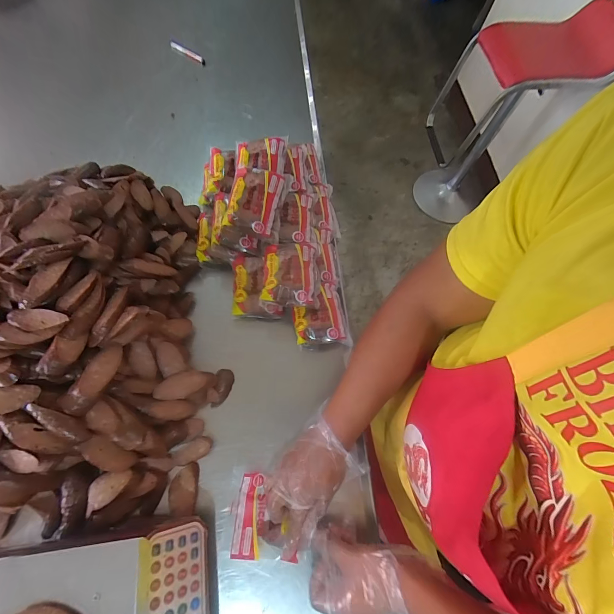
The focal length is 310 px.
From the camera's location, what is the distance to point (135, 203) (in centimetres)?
63.8

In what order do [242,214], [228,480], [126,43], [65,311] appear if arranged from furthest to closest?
[126,43] → [242,214] → [228,480] → [65,311]

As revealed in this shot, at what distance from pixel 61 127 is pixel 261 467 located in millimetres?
1706

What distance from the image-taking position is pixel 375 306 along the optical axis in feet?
5.115

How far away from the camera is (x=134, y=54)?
1.019m

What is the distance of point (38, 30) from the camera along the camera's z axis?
1037 millimetres

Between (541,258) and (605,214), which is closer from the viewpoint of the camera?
(605,214)

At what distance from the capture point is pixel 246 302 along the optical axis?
2.008 feet

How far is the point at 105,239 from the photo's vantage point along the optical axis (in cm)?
51.3

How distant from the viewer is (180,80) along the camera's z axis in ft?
3.261

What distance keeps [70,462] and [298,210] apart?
1.964 feet

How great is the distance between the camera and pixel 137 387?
0.513 metres

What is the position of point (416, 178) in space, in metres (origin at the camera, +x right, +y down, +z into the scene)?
(0.687, -0.814, 2.017)

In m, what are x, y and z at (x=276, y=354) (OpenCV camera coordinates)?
(-0.062, 0.093, 0.608)

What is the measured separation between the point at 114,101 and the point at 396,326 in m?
1.464

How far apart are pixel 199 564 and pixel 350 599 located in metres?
0.216

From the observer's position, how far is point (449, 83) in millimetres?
1619

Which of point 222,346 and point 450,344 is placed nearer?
point 450,344

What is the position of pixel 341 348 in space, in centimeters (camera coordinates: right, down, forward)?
(6.4, 8.1, 61.7)

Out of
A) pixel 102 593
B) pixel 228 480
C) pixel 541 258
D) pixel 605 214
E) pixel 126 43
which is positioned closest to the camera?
pixel 605 214

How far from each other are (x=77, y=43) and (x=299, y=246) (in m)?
1.212

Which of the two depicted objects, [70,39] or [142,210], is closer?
[142,210]

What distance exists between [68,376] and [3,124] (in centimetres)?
160.1
